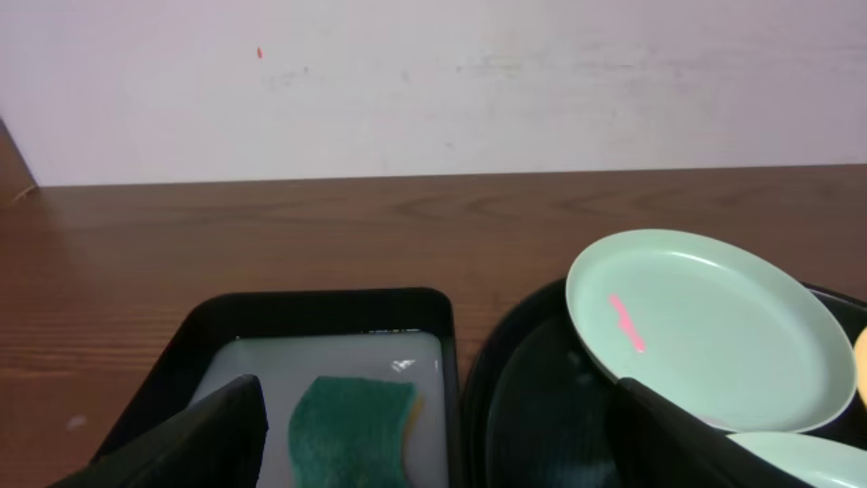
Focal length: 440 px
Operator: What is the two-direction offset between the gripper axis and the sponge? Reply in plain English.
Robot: I'd say 4.4 cm to the left and 12.2 cm down.
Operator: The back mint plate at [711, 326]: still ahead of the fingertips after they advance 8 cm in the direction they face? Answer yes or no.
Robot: yes
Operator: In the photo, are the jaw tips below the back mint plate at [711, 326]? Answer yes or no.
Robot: Yes.
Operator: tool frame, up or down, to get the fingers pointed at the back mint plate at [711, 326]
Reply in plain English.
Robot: For pointing at the back mint plate at [711, 326], the required vertical shift in the gripper's own frame is down.
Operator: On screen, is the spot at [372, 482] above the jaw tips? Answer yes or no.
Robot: No.
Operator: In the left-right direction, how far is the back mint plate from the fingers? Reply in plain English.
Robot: 20.4 cm to the right.
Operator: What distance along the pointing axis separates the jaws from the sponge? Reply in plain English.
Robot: Around 10.0 cm forward.
